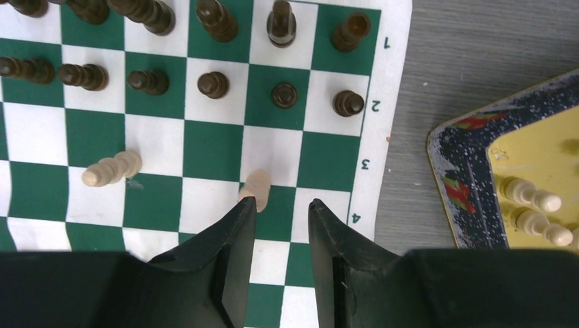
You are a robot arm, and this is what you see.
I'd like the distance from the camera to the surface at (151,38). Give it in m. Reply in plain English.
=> Roughly 0.172 m.
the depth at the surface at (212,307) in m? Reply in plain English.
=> I'd say 0.063 m.
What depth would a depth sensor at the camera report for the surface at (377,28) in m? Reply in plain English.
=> Maybe 0.172 m.
